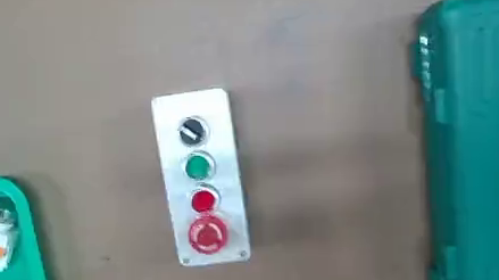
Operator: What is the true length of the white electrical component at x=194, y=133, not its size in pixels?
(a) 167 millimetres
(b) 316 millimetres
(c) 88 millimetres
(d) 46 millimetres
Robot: (a) 167 millimetres
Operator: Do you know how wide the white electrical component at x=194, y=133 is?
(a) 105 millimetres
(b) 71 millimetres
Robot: (b) 71 millimetres
